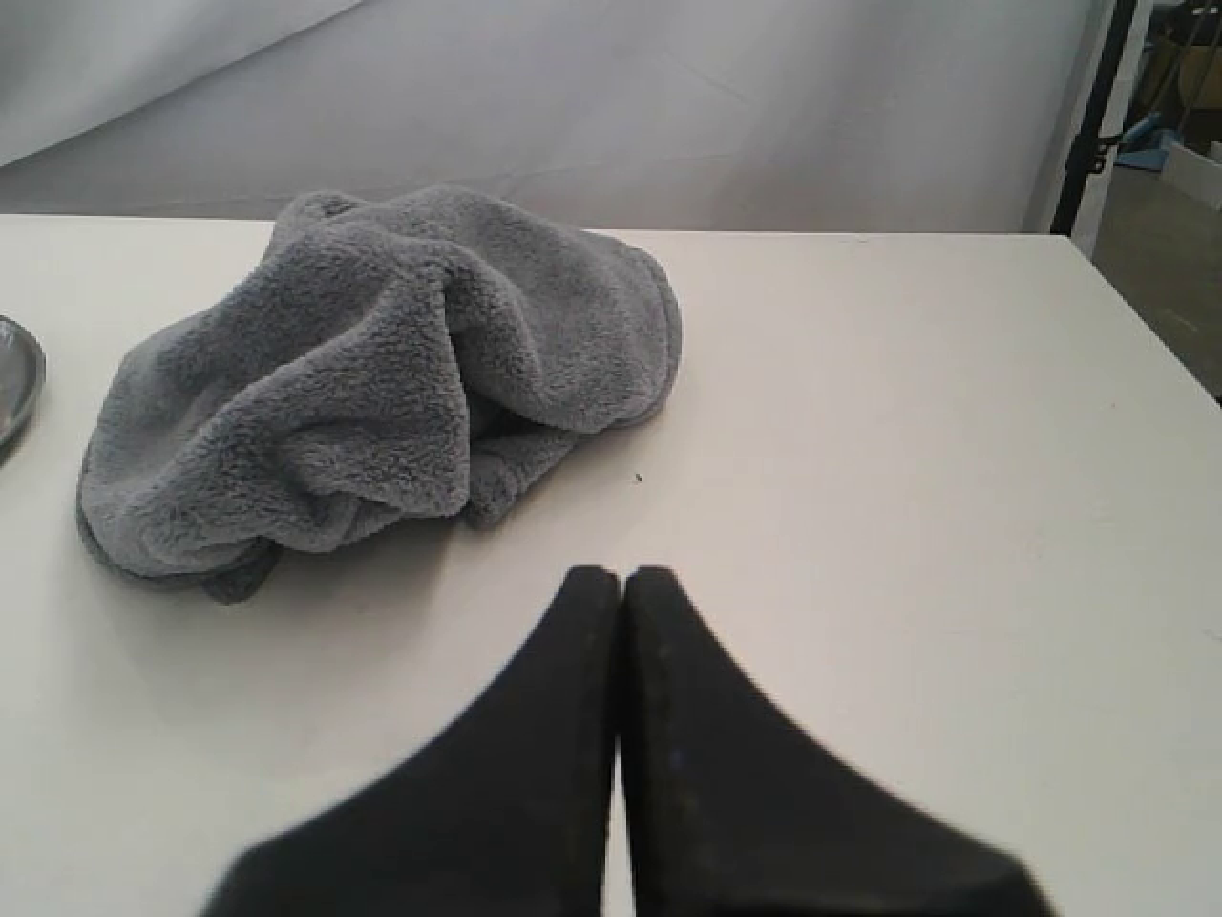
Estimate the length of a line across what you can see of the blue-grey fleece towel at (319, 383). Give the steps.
Physical span ≈ 29.2 cm
Endpoints: (84, 452), (667, 282)
Span in pixels = sqrt((667 - 84)^2 + (452 - 282)^2) = 607 px
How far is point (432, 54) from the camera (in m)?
1.11
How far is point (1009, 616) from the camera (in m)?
0.37
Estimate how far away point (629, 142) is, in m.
1.18
